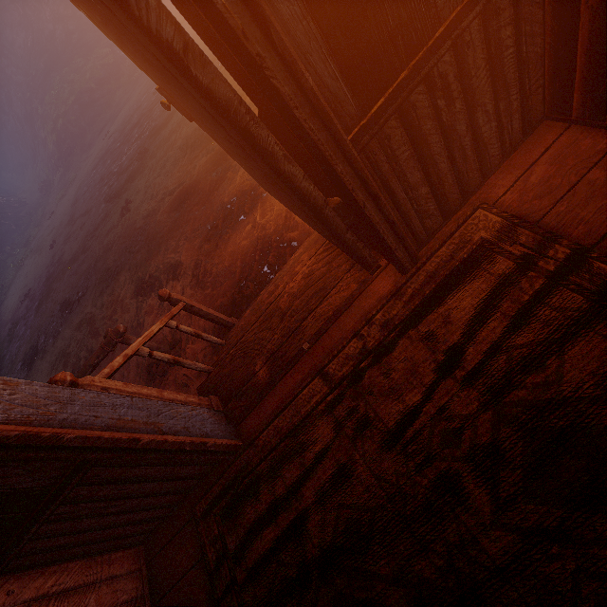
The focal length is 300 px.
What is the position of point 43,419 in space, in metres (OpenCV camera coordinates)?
(-1.09, 0.49, 1.27)

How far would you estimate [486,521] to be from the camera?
1.17m

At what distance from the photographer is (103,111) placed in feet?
63.0

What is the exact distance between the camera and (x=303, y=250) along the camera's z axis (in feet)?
10.2

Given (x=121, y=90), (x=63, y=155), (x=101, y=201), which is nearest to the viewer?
(x=101, y=201)

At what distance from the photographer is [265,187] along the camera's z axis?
2611mm

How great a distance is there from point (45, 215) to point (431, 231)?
983 inches

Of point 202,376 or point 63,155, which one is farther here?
point 63,155

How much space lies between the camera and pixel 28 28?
875 inches

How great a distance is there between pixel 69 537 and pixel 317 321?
6.18 ft

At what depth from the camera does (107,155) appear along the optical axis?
48.0ft

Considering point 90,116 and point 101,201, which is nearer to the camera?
point 101,201

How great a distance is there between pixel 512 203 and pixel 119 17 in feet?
6.01

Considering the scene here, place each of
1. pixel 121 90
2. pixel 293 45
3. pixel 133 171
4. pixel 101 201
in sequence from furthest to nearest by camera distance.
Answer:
pixel 121 90 > pixel 101 201 > pixel 133 171 > pixel 293 45

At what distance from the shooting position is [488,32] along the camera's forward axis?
1188mm

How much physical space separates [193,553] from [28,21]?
117 ft

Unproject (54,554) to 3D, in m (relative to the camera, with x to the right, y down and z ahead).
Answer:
(-1.44, 1.45, 1.75)

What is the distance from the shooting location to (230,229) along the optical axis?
5.07 m

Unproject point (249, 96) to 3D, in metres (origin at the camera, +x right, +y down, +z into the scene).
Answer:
(-0.20, -0.76, 1.12)

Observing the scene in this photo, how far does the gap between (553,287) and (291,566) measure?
1.82 meters

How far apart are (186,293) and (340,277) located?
3.83 metres

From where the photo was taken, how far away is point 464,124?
1.40m

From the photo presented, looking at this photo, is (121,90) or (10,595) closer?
(10,595)
